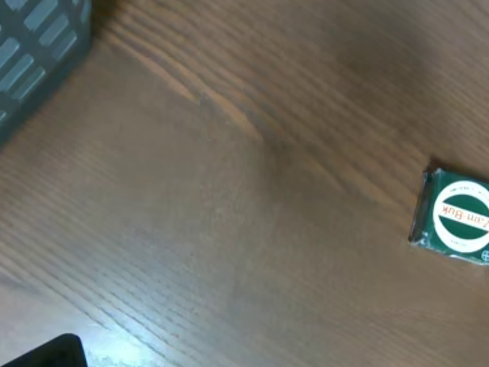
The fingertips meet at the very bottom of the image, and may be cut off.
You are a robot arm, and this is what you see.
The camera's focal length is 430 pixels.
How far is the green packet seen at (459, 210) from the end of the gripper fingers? Something like 27.3 centimeters.
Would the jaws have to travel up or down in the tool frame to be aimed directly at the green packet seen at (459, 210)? Move the gripper down.
